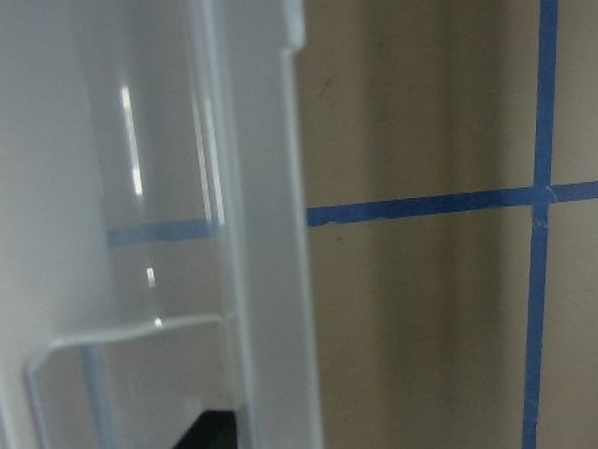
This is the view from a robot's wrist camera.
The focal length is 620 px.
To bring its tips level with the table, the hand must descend 0.166 m.
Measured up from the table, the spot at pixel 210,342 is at 0.000 m.
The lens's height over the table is 0.299 m.
